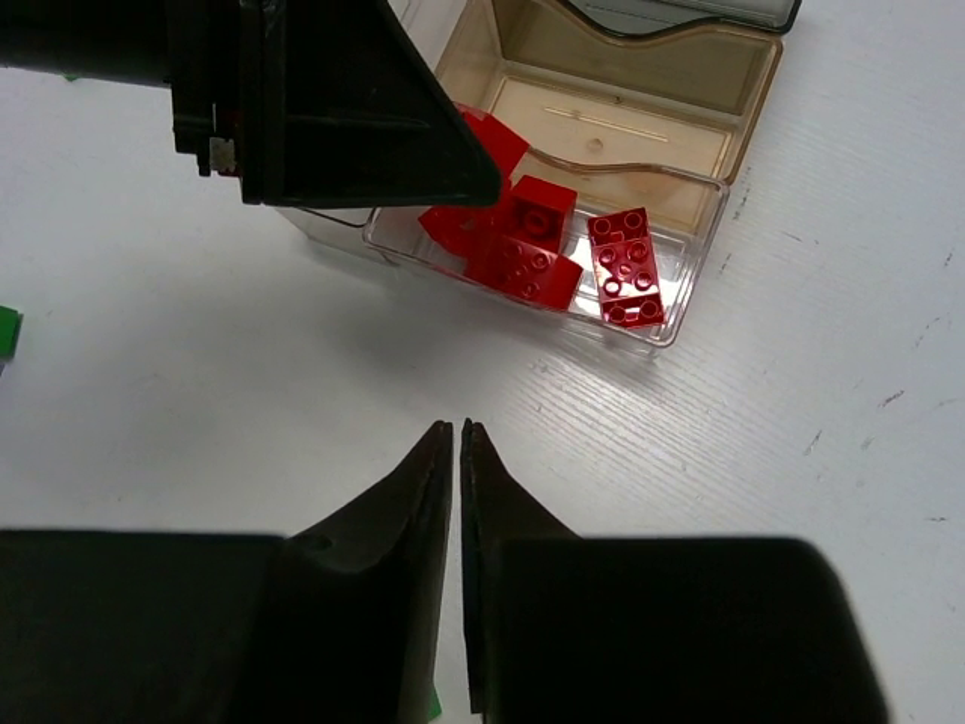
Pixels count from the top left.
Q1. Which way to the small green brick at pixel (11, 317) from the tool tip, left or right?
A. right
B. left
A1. B

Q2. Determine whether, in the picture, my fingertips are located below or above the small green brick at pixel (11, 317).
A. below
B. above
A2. A

